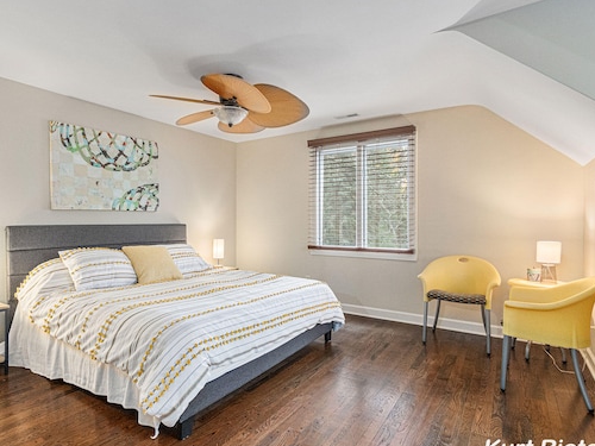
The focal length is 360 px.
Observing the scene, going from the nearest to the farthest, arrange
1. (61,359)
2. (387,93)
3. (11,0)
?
(11,0), (61,359), (387,93)

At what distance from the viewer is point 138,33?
2397 mm

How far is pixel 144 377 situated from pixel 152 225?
2.67 metres

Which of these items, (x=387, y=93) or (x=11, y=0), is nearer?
(x=11, y=0)

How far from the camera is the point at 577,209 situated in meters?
3.63

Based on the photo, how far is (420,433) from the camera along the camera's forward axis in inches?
86.3

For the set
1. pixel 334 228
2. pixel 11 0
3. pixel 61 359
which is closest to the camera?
pixel 11 0

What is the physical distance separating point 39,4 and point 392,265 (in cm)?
413

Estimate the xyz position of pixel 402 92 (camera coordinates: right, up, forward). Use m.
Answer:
(1.04, 1.30, 3.65)

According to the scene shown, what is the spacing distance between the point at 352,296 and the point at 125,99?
363cm

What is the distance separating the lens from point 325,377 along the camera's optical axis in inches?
115

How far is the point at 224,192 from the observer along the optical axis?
18.3 ft

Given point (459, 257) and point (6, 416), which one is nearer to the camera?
point (6, 416)

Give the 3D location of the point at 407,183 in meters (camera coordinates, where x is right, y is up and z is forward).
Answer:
(1.33, 0.48, 4.47)

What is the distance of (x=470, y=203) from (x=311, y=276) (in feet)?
7.41

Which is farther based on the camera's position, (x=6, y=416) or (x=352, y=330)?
(x=352, y=330)

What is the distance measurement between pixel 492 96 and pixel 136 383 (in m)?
3.73

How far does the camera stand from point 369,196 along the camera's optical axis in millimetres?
4718

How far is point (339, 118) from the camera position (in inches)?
179

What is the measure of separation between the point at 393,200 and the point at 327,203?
0.91m

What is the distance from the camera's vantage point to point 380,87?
11.5 ft

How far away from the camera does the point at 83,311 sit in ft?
8.19

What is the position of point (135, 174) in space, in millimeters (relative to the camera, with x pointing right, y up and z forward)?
(-1959, 585, 4208)
